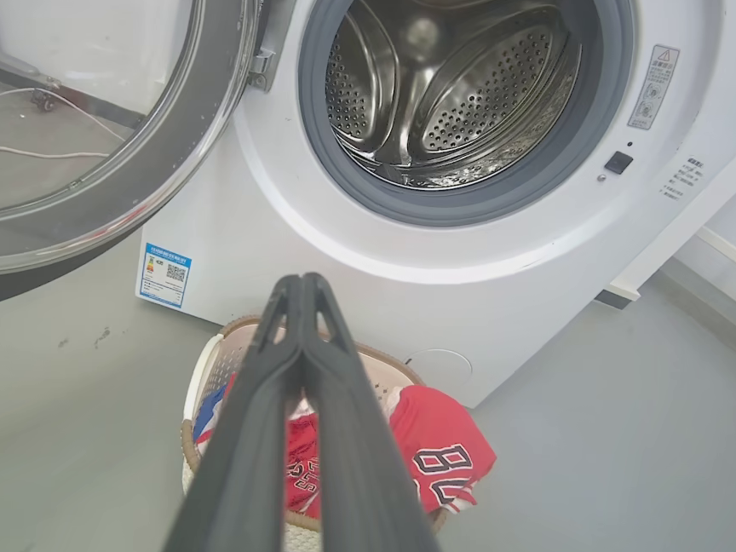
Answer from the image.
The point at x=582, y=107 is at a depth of 0.469 meters.
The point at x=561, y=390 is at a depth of 0.963 meters.
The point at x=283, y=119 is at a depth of 0.470 meters.
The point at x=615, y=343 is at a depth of 1.225 meters.
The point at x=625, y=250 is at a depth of 0.546 meters.
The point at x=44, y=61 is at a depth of 0.230 meters.
